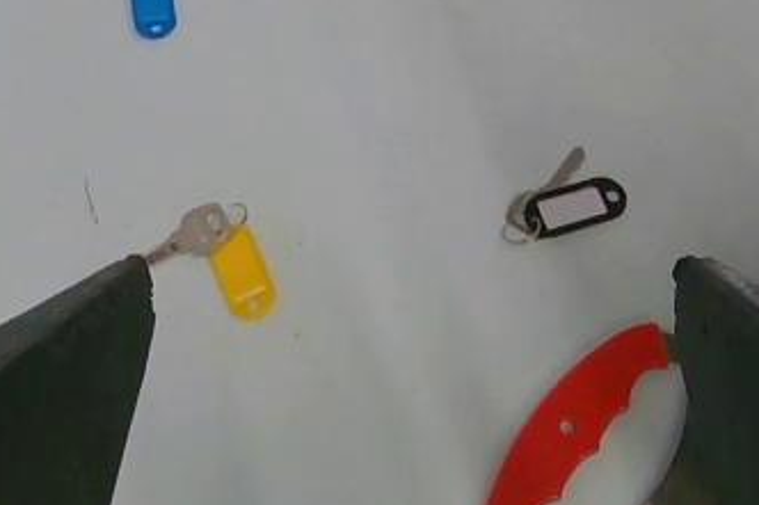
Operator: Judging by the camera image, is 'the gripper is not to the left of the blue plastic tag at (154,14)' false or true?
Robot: true
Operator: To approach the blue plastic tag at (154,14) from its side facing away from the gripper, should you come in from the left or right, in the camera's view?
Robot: left
